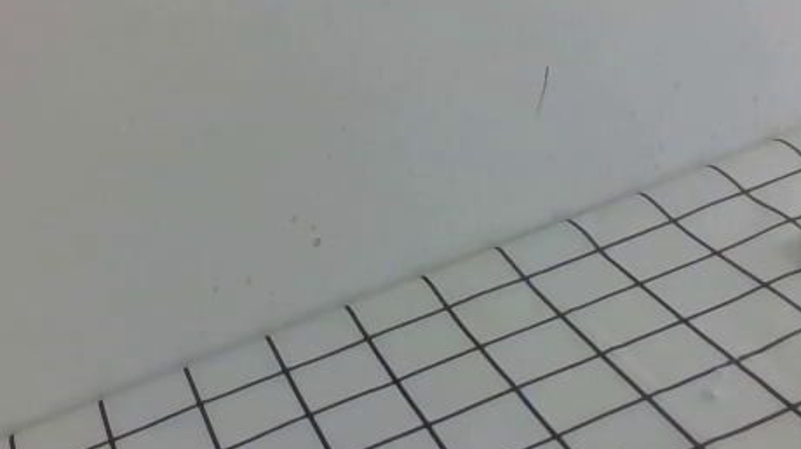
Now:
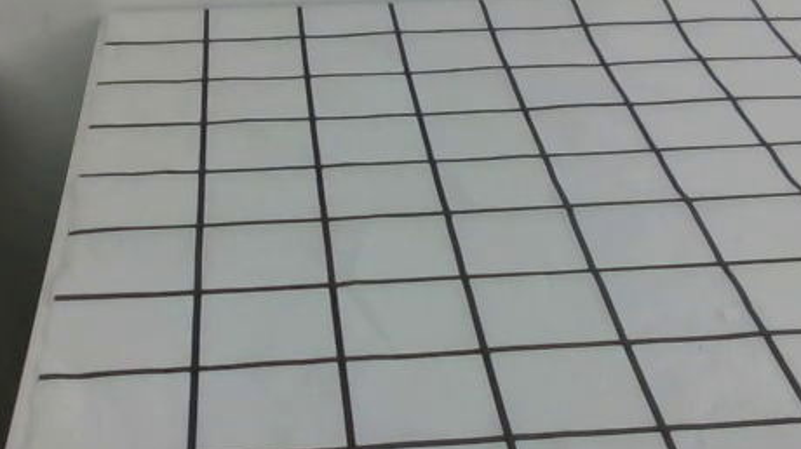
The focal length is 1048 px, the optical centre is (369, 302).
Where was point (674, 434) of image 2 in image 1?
out of view
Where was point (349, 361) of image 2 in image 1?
out of view
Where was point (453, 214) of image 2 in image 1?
out of view
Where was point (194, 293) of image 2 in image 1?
out of view
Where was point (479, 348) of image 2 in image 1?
out of view
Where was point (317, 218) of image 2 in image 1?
out of view
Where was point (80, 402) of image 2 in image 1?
out of view
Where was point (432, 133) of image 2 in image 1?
out of view
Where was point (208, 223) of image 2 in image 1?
out of view
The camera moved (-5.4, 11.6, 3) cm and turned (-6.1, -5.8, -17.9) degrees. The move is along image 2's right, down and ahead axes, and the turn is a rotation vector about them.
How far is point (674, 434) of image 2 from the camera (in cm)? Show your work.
In image 1: out of view, so can't triangulate
Estimated depth: about 34.6 cm
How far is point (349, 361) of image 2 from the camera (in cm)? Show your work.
In image 1: out of view, so can't triangulate
Estimated depth: about 36.9 cm
